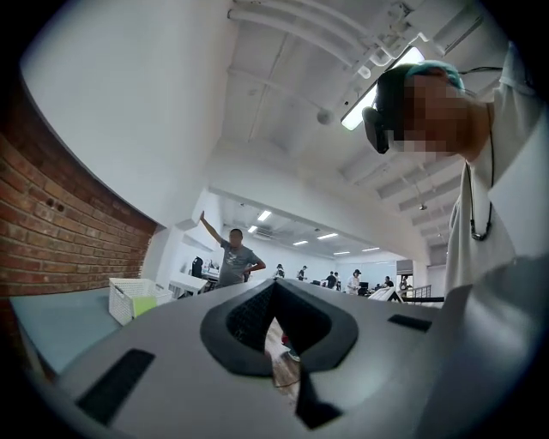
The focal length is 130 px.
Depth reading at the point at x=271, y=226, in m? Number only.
5.55
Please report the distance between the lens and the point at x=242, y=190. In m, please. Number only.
1.81
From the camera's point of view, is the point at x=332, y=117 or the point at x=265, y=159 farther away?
point at x=265, y=159
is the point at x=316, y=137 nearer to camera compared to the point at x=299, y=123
no
